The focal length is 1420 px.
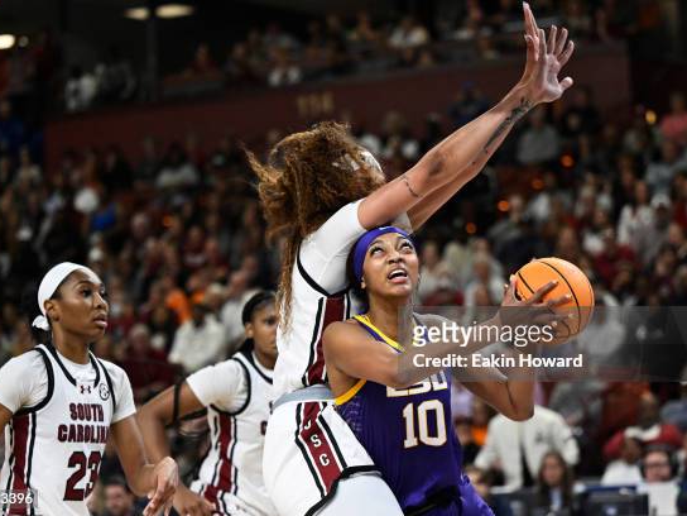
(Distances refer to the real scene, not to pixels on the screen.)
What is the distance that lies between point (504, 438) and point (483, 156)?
6.43 m

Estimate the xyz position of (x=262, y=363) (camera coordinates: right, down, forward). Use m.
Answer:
(-0.41, 0.53, 7.20)

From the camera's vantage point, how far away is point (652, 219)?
45.4ft

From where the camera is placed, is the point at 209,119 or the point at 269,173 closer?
the point at 269,173

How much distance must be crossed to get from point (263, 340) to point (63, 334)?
1220 millimetres

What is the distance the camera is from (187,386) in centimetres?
703

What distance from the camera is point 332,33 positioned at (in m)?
20.9

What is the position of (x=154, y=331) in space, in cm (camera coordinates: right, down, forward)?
(-209, 82, 1568)

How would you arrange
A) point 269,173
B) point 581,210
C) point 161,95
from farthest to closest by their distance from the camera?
point 161,95 > point 581,210 > point 269,173

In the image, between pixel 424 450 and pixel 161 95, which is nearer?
pixel 424 450

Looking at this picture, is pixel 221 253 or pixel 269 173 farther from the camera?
pixel 221 253

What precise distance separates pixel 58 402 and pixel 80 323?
0.39m

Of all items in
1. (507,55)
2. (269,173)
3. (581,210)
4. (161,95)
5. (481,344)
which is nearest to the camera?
(481,344)

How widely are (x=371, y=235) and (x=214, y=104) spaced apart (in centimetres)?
1642

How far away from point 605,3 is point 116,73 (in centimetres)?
794

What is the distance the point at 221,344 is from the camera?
47.2 ft

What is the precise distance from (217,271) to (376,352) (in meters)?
11.8

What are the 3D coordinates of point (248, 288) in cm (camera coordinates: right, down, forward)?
(-103, 33, 1530)

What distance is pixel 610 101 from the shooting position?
57.7ft

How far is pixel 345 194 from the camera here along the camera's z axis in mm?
5184

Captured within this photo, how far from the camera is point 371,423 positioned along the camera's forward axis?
4.92 metres

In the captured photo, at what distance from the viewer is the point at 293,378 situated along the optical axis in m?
5.08

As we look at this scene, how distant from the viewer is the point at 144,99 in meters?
21.9
